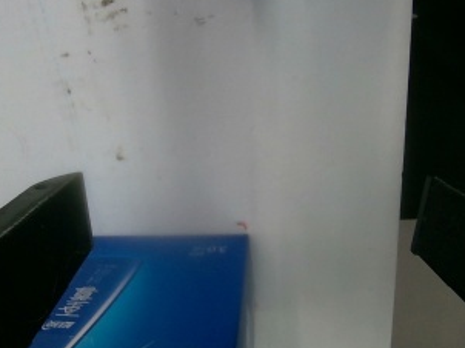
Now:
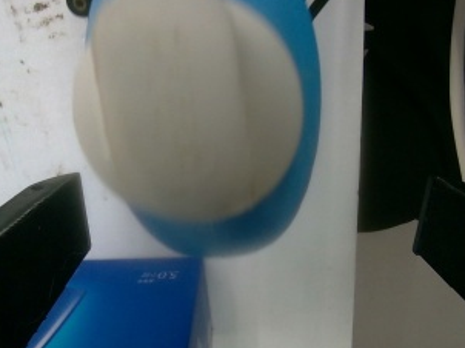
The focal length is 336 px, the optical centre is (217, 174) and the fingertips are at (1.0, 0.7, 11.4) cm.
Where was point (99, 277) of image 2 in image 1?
[151, 251]
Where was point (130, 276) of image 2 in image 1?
[180, 250]
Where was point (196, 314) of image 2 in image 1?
[244, 295]
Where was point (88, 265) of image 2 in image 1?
[141, 240]
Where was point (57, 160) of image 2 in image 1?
[117, 142]
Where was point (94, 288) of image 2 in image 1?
[149, 259]
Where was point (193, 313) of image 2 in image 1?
[241, 294]
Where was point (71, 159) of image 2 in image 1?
[129, 141]
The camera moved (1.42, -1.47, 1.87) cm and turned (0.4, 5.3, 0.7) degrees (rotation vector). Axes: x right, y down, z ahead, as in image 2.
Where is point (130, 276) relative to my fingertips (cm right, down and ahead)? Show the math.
In image 1: (180, 250)
Lens distortion: small
With the camera's turn undone = (180, 250) rotated by (-0.4, -5.3, -0.7) degrees = (149, 254)
Shift in y = 254 − 276 = -22 px
Pixels from centre = 254 − 174 = 80 px
Depth = (focal length × move down − pixels from centre × move ahead) ÷ shift = (336 × (-1.47) − 80 × 1.87) ÷ (-22) = (-493.92 − 149.6) ÷ (-22) = -643.52 ÷ (-22) = 29.3 cm
Right of the camera ≈ -7.7 cm
Down from the camera ≈ 9.0 cm
Offset = (right, down, depth) − fingertips = (-7.7, 9.0, 29.3) − (1.0, 0.7, 11.4) = (-8.7, 8.3, 17.9) cm
Between the fingers? no
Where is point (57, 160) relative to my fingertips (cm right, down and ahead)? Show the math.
In image 1: (117, 142)
Lens distortion: small
With the camera's turn undone = (117, 142) rotated by (-0.4, -5.3, -0.7) degrees = (82, 145)
Shift in x = 82 − 57 = 25 px
Pixels from centre = 82 − 217 = -135 px
Depth = (focal length × move right − pixels from centre × move ahead) ÷ shift = (336 × 1.42 − (-135) × 1.87) ÷ 25 = (477.12 − (-252.45)) ÷ 25 = 729.57 ÷ 25 = 29.2 cm
Right of the camera = (x − centre x) × depth ÷ focal length = (57 − 217) × 29.2 ÷ 336 = -13.9 cm
Down from the camera = (y − centre y) × depth ÷ focal length = (160 − 174) × 29.2 ÷ 336 = -1.2 cm
Offset = (right, down, depth) − fingertips = (-13.9, -1.2, 29.2) − (1.0, 0.7, 11.4) = (-14.9, -1.9, 17.8) cm
Between the fingers? no
